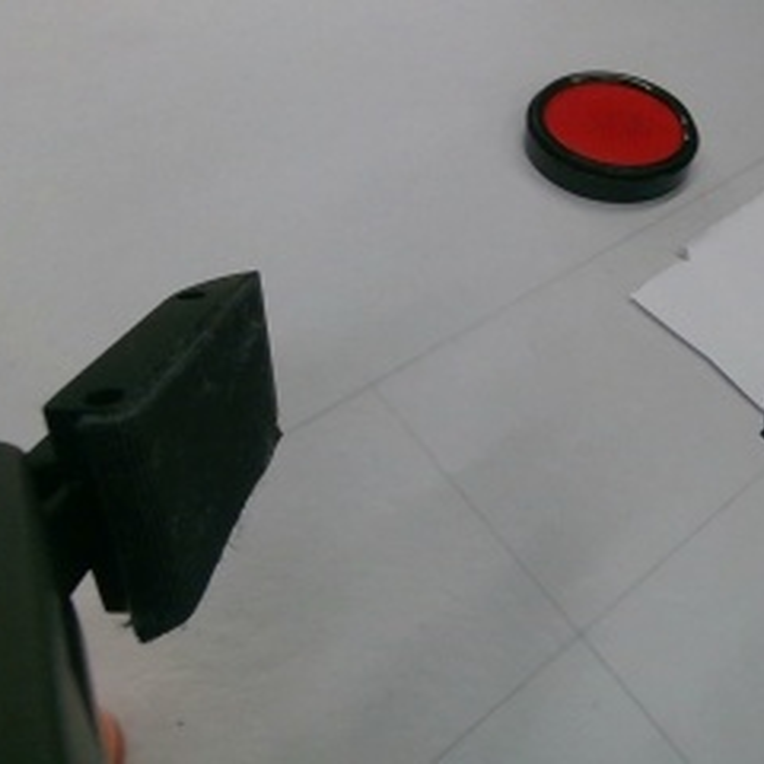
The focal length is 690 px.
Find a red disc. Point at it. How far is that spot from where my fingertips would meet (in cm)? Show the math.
Where the fingertips would meet: pixel (508, 352), depth: about 10.8 cm
Red disc: pixel (606, 119), depth: about 27.3 cm
Ahead = object depth - fingertip depth = 27.3 - 10.8 = 16.5 cm
Right of the fingertips: about 4.6 cm
Down from the fingertips: about -10.0 cm
Total distance = sqrt(ahead^2 + right^2 + down^2) = sqrt(16.5^2 + 4.6^2 + (-10.0)^2) = 19.8 cm
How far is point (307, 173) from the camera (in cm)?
25.8
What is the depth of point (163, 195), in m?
0.24
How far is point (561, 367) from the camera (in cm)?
21.6
